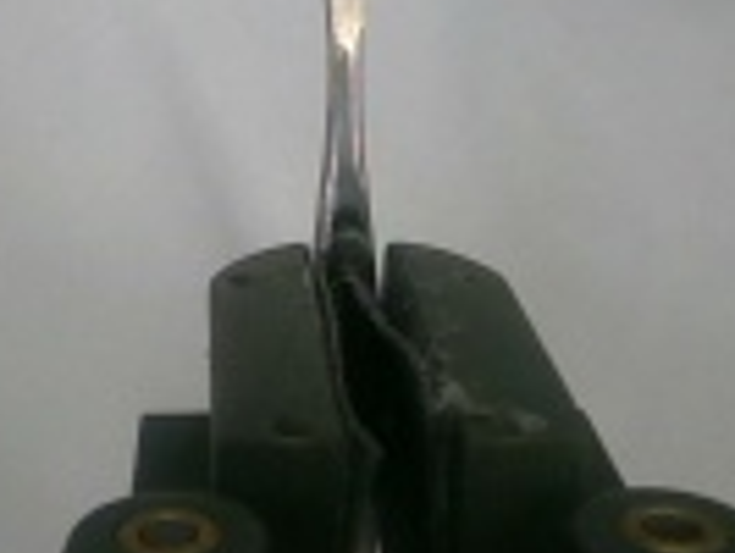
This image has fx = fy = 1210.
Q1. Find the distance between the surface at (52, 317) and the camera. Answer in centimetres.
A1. 13.9 centimetres.

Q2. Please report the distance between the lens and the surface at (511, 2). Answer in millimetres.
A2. 148 millimetres.

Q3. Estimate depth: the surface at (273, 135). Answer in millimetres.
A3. 144 millimetres.

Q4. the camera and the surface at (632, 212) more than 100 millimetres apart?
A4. Yes.

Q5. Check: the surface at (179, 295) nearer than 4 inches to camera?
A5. No.

